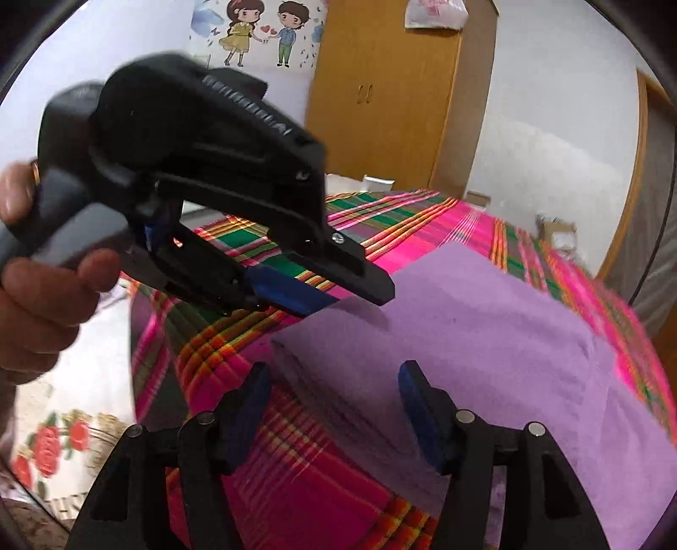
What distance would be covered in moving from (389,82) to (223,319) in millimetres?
1208

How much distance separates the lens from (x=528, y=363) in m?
0.128

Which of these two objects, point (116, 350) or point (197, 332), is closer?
point (197, 332)

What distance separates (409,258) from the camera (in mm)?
275

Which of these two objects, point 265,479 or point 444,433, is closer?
point 444,433

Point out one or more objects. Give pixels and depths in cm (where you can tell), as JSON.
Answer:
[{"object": "lilac cloth", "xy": [486, 338], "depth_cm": 14.3}, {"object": "cartoon wall sticker", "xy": [258, 33]}, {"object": "plaid cover", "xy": [295, 486], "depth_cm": 8.9}, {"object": "floral mat", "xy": [55, 444]}, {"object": "wooden wardrobe", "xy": [389, 93], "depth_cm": 85.9}]

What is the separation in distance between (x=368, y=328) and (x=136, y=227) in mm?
123

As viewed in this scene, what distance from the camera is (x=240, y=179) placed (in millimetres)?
75

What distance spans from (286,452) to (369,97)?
1299mm

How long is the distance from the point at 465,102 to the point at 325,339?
1.271 m

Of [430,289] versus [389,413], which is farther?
[430,289]

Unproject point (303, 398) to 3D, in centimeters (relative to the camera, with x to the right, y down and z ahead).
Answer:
(-1.6, 5.1, 12.2)

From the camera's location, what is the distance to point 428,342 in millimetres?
139

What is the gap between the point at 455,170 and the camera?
1085 mm

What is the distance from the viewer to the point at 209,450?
2.30 inches

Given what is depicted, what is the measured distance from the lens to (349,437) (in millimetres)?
106

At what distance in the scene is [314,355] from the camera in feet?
0.413

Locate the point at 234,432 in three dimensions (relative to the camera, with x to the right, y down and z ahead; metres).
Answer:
(-0.031, 0.042, 0.068)
